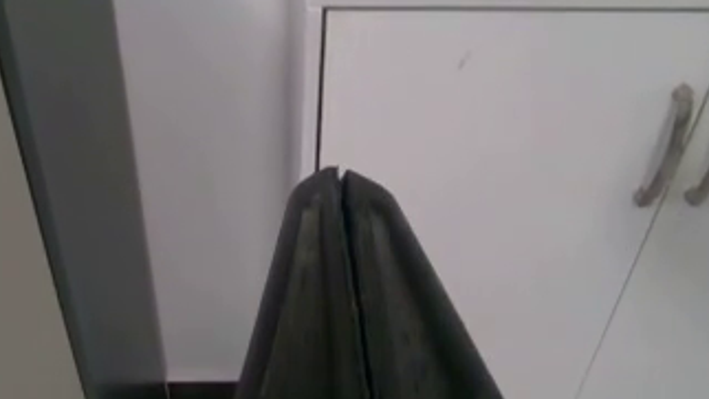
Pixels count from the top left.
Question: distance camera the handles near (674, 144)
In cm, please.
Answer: 51.4

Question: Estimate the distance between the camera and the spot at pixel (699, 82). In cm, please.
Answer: 49.7

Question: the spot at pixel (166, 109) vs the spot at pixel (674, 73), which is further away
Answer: spot at pixel (166, 109)

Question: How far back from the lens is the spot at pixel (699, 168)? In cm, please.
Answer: 53.4

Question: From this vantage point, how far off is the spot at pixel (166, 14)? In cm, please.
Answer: 69.1

